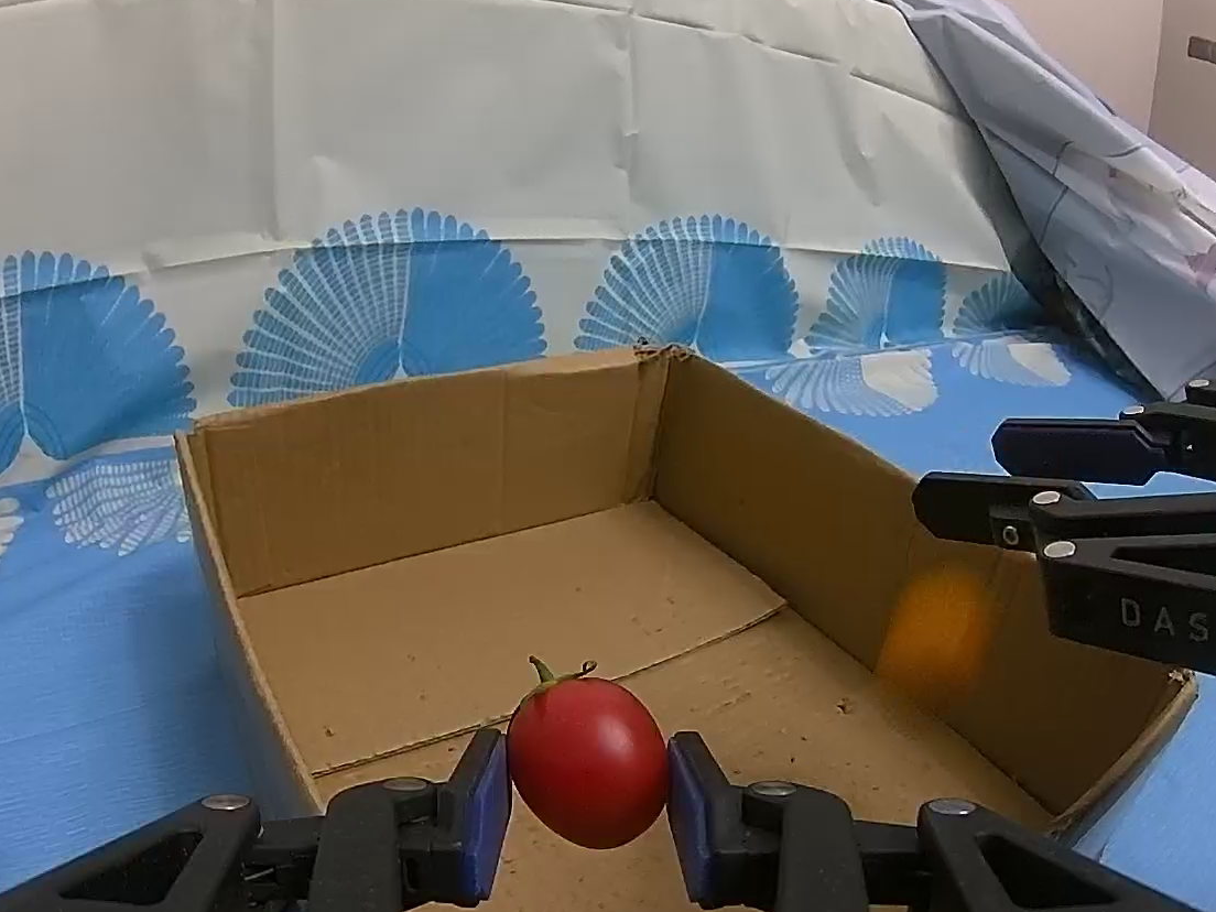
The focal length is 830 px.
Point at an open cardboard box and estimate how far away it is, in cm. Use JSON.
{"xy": [419, 466], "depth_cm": 41.5}
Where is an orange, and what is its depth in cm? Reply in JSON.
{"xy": [936, 631], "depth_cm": 36.5}
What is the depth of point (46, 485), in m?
0.50
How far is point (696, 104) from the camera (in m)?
0.69
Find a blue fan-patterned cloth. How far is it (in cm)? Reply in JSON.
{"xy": [11, 697], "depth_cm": 34.9}
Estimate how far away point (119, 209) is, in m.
0.47
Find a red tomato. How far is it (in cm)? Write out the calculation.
Location: (589, 774)
Edge pixels: (581, 845), (593, 678)
Size in pixels = sqrt((593 - 581)^2 + (845 - 678)^2) = 167 px
Physical size: about 3.0 cm
Depth = focal length * physical size / size in pixels = 830 * 3.0 / 167 = 14.9 cm
